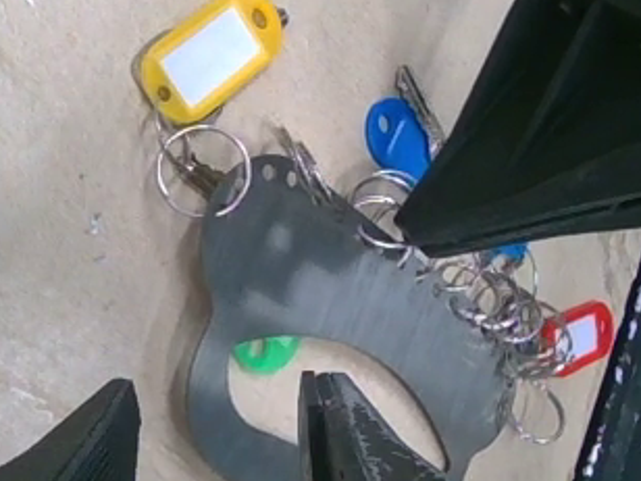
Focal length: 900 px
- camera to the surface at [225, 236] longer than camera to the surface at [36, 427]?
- Yep
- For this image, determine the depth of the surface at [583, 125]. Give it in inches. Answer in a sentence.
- The depth is 9 in.
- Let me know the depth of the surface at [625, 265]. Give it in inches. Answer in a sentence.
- I'd say 15 in.
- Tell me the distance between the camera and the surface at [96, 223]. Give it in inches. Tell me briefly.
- Depth: 8 in.
